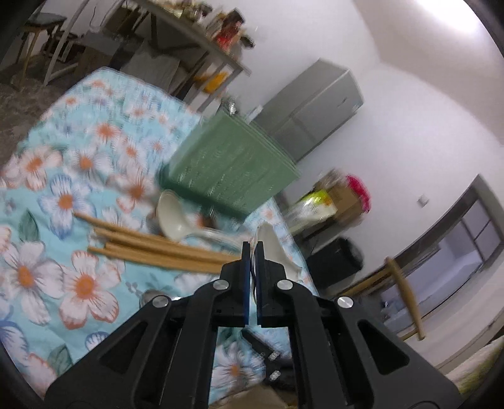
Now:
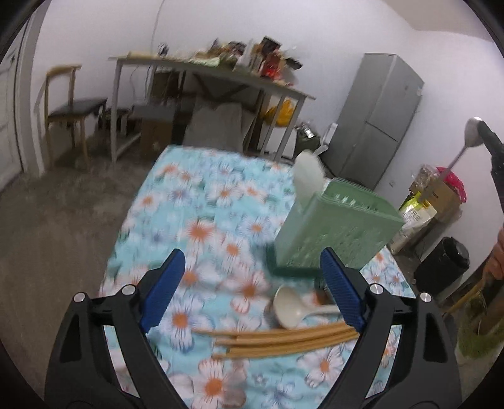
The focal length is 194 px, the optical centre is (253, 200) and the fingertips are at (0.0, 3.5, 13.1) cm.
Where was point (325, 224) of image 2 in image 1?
[223, 139]
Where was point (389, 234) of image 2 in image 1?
[281, 183]
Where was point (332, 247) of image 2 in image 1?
[224, 171]
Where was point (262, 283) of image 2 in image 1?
[150, 188]
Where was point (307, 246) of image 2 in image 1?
[201, 161]
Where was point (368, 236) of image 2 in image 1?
[260, 173]
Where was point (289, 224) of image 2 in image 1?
[188, 139]
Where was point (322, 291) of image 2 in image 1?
[207, 217]
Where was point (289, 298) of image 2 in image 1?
[173, 209]
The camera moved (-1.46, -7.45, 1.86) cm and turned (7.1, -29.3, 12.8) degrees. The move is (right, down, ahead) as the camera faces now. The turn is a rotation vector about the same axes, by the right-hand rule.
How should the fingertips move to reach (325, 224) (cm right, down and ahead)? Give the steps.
Match in image 1: (223, 139)
Lens distortion: small
Corrected for the turn = (223, 139) rotated by (-7.1, 29.3, -12.8) degrees = (313, 160)
Shift in y = 160 - 224 = -64 px
Pixels from centre = 160 - 200 = -40 px
Depth = (focal length * move down - pixels from centre * move ahead) / shift = (194 * (-7.45) - (-40) * 1.86) / (-64) = (-1445.3 - (-74.4)) / (-64) = -1370.9 / (-64) = 21.4 cm
Right of the camera ≈ 8.4 cm
Down from the camera ≈ 2.8 cm
Offset = (right, down, depth) - fingertips = (8.4, 2.8, 21.4) - (0.0, 3.5, 13.1) = (8.4, -0.7, 8.3) cm
Between the fingers? no
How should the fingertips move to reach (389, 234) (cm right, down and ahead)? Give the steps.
Match in image 1: (281, 183)
Lens distortion: too large to triangulate
Depth by eye ≈ 24.3 cm
Right of the camera ≈ 21.2 cm
Down from the camera ≈ 5.4 cm
Offset = (right, down, depth) - fingertips = (21.2, 5.4, 24.3) - (0.0, 3.5, 13.1) = (21.2, 1.9, 11.2) cm
Between the fingers? no
